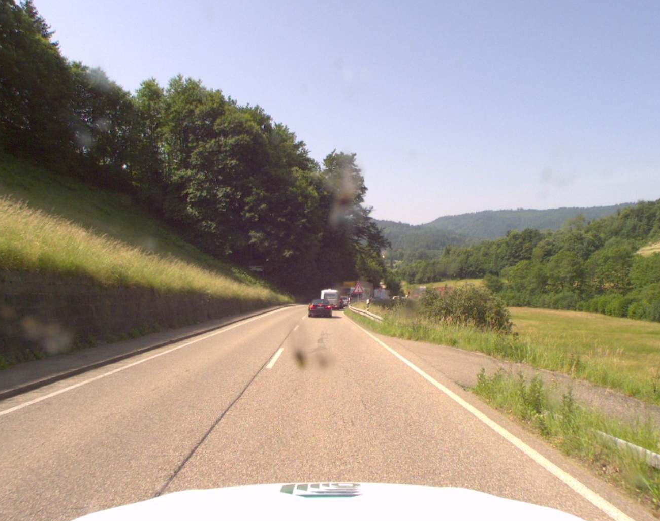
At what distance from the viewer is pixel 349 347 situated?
14.5 meters

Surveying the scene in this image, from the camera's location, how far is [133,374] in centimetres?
945

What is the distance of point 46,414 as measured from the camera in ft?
20.1

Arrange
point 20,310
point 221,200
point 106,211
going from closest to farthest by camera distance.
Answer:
point 20,310
point 106,211
point 221,200

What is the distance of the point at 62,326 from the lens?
12.1 metres

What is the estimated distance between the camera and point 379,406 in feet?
22.1

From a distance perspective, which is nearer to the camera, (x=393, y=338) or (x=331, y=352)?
(x=331, y=352)

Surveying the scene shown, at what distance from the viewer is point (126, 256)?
1944cm

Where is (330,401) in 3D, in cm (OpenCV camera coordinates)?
(-1, 202, 703)

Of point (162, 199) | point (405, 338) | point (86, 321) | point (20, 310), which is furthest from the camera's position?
point (162, 199)

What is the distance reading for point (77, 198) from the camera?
194 ft

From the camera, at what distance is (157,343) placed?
49.0ft

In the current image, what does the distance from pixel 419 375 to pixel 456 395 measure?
81.9 inches

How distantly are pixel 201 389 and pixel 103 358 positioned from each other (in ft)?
15.2

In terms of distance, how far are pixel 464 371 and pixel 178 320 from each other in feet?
46.2

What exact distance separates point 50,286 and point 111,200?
63.4 meters

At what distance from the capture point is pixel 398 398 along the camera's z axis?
7.23 meters

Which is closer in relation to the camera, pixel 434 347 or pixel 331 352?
pixel 331 352

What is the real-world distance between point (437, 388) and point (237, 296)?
3267 cm

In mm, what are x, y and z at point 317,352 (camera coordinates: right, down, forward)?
(-337, 2496, 13262)

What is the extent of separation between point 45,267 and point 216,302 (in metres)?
19.6

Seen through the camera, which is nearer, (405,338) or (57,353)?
(57,353)

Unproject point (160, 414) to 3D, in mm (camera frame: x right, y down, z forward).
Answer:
(-2174, 1957, 6120)
